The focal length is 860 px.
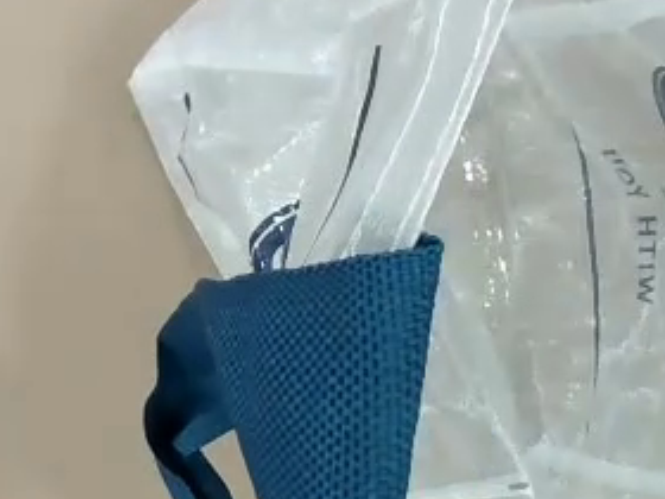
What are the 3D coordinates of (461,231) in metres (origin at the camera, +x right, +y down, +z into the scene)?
(0.062, -0.009, 0.408)

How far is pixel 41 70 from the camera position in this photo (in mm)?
349

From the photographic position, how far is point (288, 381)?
112 mm

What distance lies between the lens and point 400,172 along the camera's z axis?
0.120 meters

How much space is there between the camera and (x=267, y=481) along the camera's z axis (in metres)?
0.116

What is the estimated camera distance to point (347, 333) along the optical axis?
109 millimetres

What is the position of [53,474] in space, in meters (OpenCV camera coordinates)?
(-0.123, 0.096, 0.353)

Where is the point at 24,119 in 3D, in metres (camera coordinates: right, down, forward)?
(-0.130, -0.057, 0.347)

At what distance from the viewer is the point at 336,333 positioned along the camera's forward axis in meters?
0.110

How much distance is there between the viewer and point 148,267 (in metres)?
0.366

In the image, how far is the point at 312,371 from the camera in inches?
4.37

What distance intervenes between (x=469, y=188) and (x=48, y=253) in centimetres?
19.7

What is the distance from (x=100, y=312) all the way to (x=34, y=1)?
0.454 ft

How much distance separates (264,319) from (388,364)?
0.059 feet

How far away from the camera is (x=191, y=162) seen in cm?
34.7
